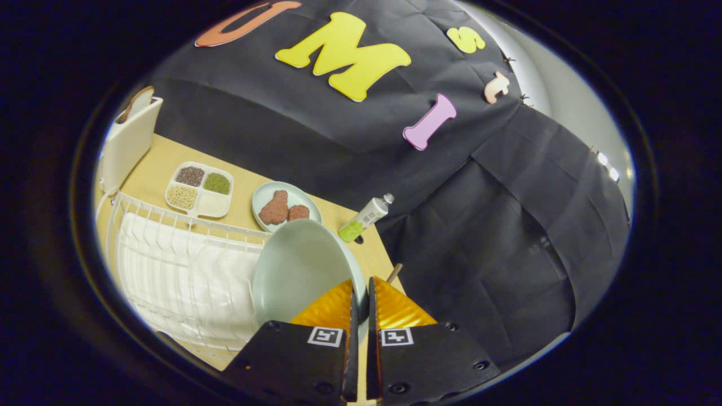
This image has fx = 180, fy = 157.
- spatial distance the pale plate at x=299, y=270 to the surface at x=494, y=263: 87.3 cm.
